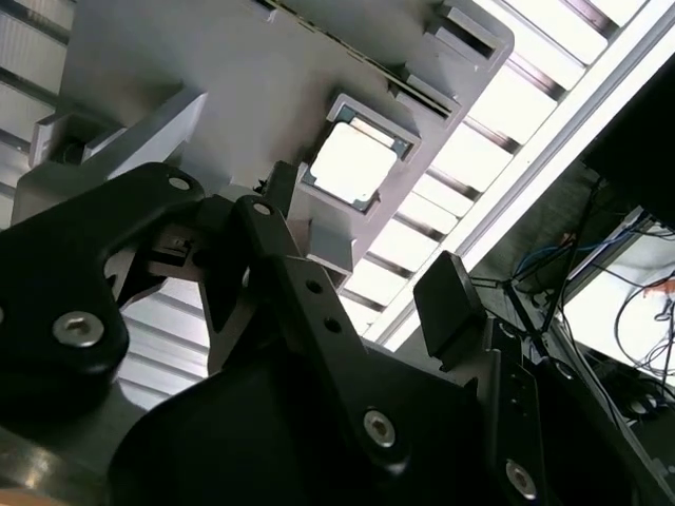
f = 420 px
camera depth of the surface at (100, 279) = 7.0 centimeters
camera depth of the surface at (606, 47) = 23.9 centimeters
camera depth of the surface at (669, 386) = 156.5 centimeters
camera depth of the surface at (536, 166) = 28.0 centimeters
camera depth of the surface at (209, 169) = 27.2 centimeters
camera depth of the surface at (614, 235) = 100.7 centimeters
